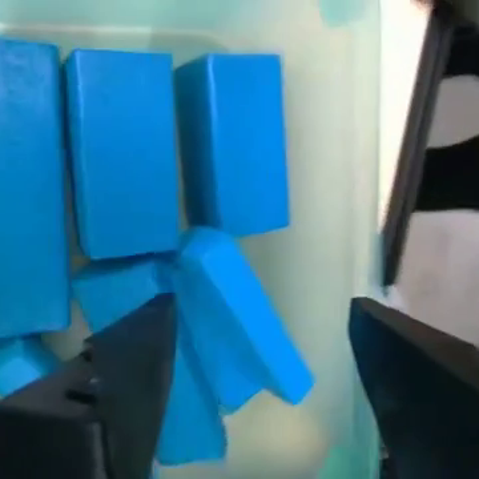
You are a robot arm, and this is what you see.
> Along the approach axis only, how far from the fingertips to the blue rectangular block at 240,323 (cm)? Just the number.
2.9
